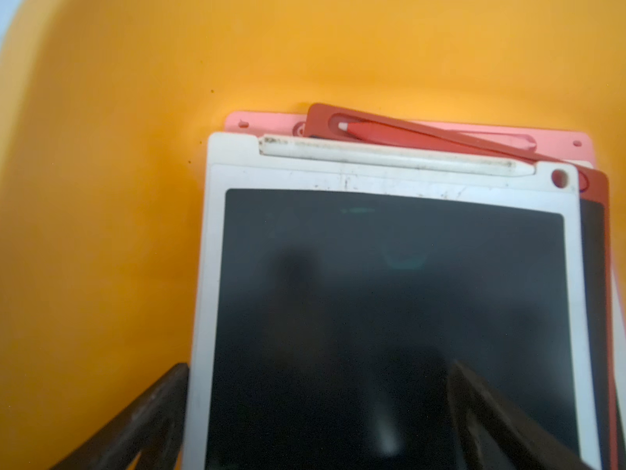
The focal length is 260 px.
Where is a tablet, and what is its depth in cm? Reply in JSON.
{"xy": [385, 261], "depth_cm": 10.5}
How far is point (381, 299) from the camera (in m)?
0.104
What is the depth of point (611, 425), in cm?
10.2
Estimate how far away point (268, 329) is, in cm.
9.6
